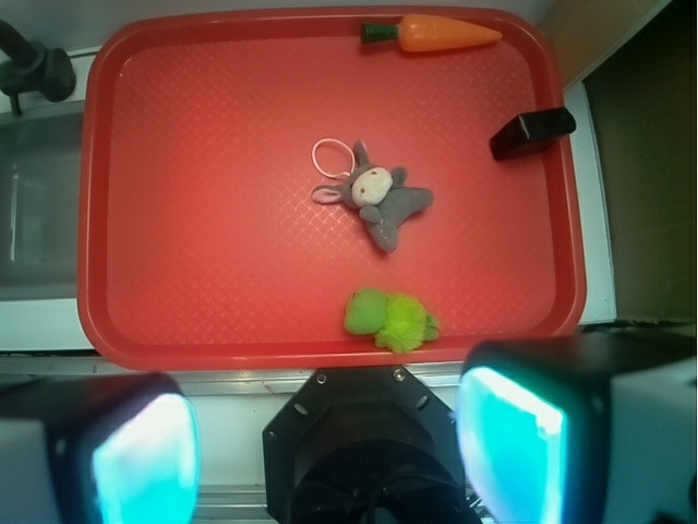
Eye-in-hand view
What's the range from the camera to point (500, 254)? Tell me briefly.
Somewhere near 11.9 inches.
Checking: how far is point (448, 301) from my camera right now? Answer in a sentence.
Its depth is about 11.7 inches.
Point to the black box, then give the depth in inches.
(531, 133), 10.6 inches
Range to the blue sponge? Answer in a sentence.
This image doesn't seem to have a blue sponge in it.
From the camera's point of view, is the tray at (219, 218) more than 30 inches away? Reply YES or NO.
NO
